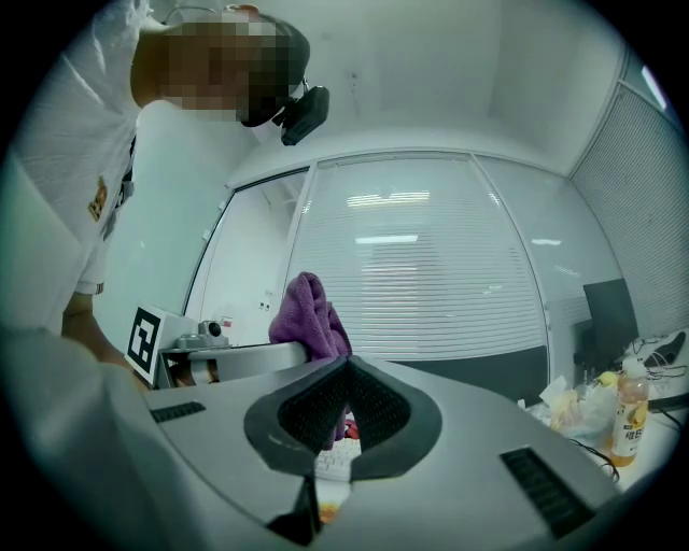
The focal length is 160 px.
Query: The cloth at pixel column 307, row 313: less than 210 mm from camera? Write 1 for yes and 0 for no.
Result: 1
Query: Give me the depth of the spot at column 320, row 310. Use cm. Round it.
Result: 12 cm
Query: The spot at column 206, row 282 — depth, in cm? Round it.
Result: 132 cm
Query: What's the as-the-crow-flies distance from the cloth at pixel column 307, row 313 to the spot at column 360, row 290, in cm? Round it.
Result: 58 cm
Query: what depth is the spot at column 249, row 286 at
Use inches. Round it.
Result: 73 in
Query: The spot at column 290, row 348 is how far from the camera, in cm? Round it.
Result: 12 cm
